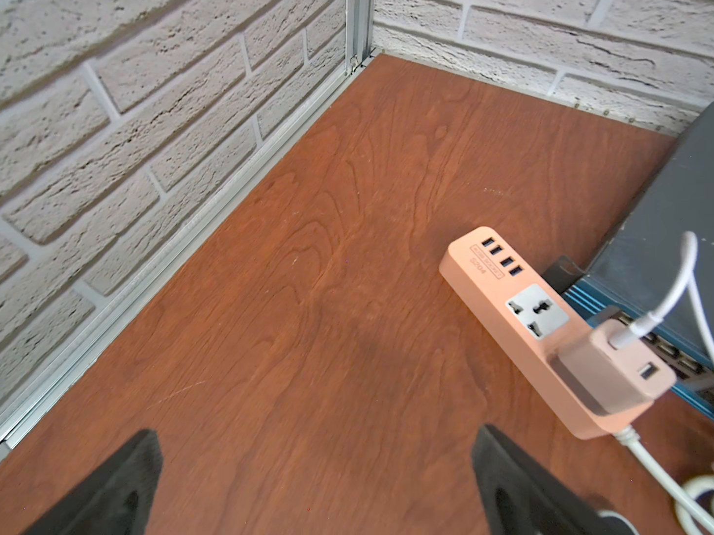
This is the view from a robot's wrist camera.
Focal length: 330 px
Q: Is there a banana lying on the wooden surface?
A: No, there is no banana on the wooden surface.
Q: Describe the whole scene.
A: A reddish-brown wood-grain surface meets whitish brick-patterned walls at a corner. On the right, a peach-coloured power strip with a charger plugged into it lies beside a dark grey box-like object, with white cables nearby. Two dark gripper fingers show at the bottom of the view.
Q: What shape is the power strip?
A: A long rectangular block
Q: Would moving the gripper 6cm in its pointing direction leave it still before the salmon-pink power strip at (535,324)? Return a boolean.
A: true
